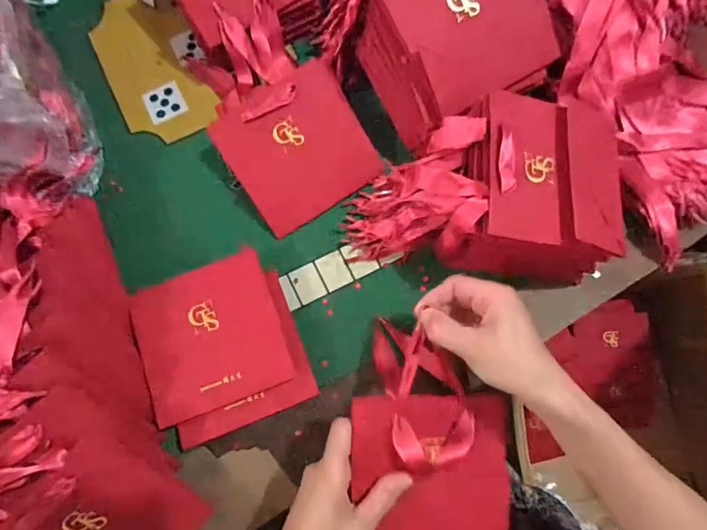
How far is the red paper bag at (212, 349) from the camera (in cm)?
42.8
